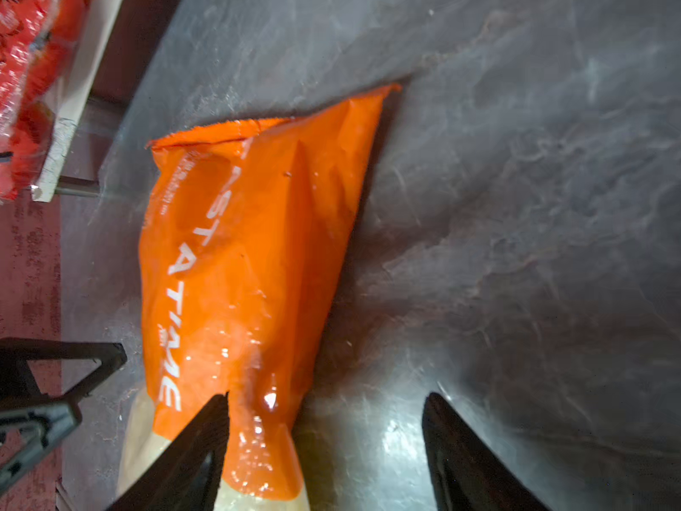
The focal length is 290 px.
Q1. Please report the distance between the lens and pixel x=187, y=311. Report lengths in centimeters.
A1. 11.7 centimetres.

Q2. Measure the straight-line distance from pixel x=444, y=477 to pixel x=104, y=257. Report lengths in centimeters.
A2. 44.8 centimetres.

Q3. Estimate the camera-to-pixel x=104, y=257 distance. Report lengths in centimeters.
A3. 36.2 centimetres.

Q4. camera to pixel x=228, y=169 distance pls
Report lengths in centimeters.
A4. 14.3 centimetres.

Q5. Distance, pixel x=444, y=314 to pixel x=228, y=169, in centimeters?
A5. 11.9 centimetres.

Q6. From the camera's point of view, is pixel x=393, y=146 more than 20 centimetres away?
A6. No.

